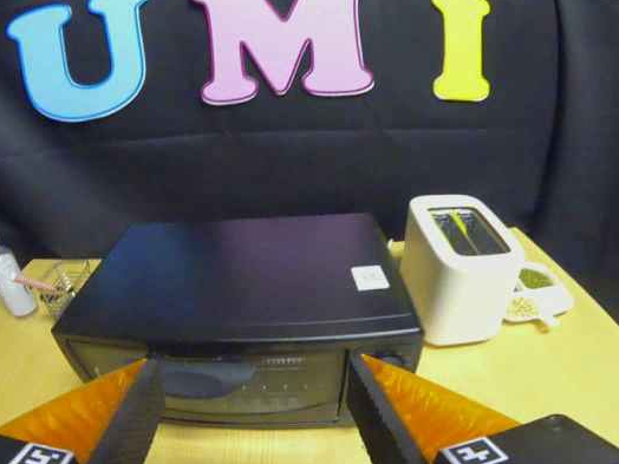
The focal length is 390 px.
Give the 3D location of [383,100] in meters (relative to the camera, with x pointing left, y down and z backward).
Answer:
(-0.167, -0.319, -0.782)

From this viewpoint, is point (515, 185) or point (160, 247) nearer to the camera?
point (160, 247)

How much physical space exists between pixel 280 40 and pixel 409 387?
756 mm

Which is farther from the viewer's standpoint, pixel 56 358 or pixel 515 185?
pixel 515 185

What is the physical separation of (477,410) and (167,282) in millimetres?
324

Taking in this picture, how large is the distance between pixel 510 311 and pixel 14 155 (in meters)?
1.041

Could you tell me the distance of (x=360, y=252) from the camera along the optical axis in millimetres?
403

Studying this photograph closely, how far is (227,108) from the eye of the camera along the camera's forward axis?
2.416 ft

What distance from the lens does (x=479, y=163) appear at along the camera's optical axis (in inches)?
35.35

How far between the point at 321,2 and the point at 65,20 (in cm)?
54.1

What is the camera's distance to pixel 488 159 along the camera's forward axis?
899mm

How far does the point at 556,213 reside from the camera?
3.217 ft

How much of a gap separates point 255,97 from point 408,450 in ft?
2.504

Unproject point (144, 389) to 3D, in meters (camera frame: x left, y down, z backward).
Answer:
(0.055, 0.064, -0.116)

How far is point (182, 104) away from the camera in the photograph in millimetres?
715

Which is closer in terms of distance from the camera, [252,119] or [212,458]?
[212,458]

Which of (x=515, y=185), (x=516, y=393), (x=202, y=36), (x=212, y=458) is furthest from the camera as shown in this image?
(x=515, y=185)

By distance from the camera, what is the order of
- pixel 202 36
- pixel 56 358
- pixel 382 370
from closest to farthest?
pixel 382 370
pixel 56 358
pixel 202 36

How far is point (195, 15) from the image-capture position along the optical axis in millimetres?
628

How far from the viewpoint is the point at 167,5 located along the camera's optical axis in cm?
60.4

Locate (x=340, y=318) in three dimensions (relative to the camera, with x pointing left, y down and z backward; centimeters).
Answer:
(-2.7, 8.1, -31.2)

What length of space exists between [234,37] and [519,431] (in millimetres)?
798

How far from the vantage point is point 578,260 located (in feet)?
3.114
